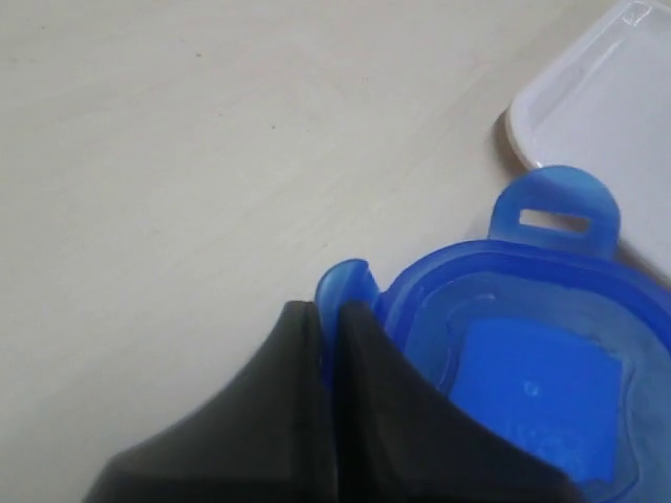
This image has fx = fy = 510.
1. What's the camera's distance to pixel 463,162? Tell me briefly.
The estimated depth of pixel 463,162 from the camera is 17.9 centimeters.
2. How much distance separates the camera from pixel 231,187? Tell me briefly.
Relative to the camera, pixel 231,187 sits at a depth of 14.7 centimeters.
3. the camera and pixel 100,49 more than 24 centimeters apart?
no
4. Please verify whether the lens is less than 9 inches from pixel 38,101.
yes
